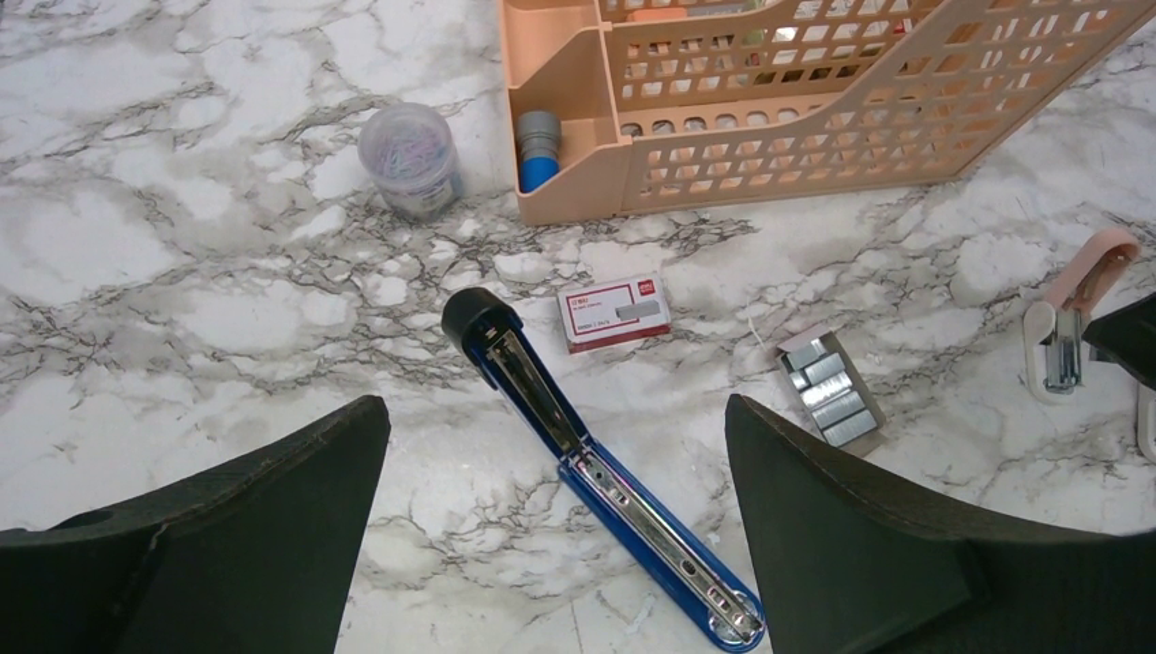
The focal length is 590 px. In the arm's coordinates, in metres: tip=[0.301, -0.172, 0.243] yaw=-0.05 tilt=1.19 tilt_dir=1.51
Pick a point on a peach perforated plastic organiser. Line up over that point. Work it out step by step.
Peach perforated plastic organiser: pixel (796, 98)
Going straight down, the gripper lands at: (558, 478)
Gap right in the picture ≈ 0.177 m
Gap up in the picture ≈ 0.274 m
Picture right, in the arm's axes = (cos(yaw), sin(yaw)) = (cos(-0.05), sin(-0.05)) = (0.999, -0.050)
Picture up, in the arm's axes = (-sin(yaw), cos(yaw)) = (0.050, 0.999)
Move = gap right * picture right + gap up * picture up = 0.177 * (0.999, -0.050) + 0.274 * (0.050, 0.999) = (0.191, 0.265) m
Goal = tip + move = (0.301, -0.172) + (0.191, 0.265) = (0.492, 0.093) m
Distance to move = sqrt(0.191^2 + 0.265^2) = 0.327 m
Lined up before moving (within 0.02 m)? 0.327 >= 0.02, so no
